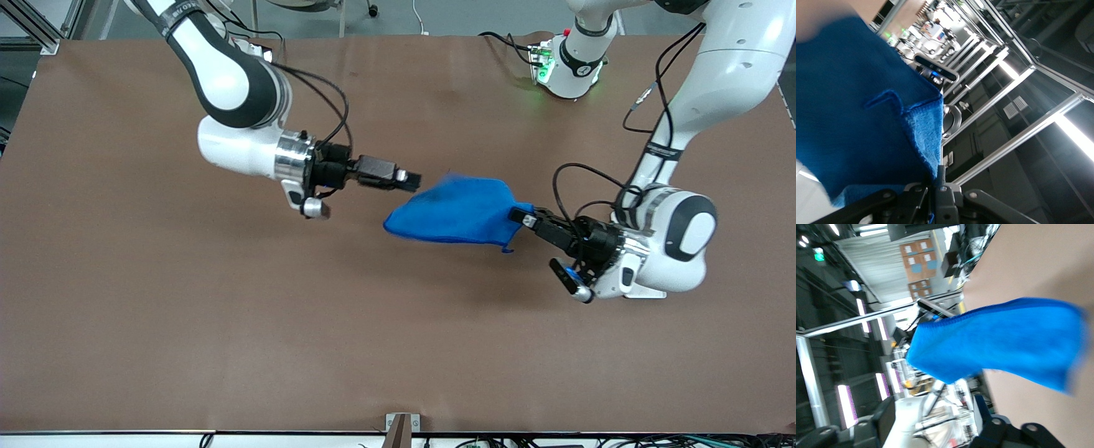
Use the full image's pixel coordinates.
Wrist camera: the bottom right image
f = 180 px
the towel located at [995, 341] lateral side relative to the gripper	Right
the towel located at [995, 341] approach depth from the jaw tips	6.5 centimeters
